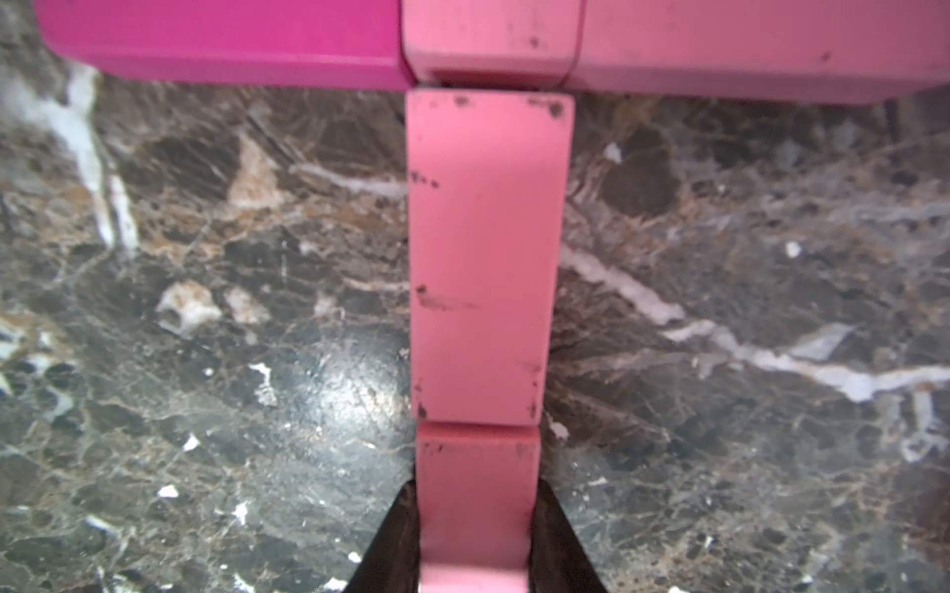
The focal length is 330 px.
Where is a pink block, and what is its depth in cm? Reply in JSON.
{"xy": [486, 143], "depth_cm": 5.8}
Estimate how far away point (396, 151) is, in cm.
7.3
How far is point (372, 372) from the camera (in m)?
0.09
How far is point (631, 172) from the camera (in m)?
0.07
